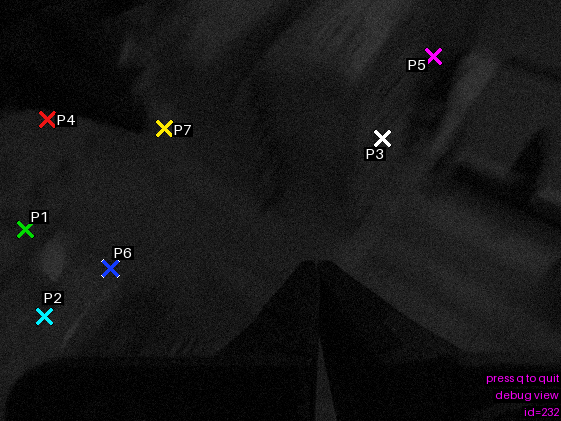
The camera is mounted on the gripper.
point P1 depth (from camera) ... 0.28 meters
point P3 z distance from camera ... 0.19 meters
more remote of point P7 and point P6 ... point P7
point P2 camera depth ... 0.23 meters
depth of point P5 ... 0.21 meters
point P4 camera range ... 0.58 meters
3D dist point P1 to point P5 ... 0.30 meters
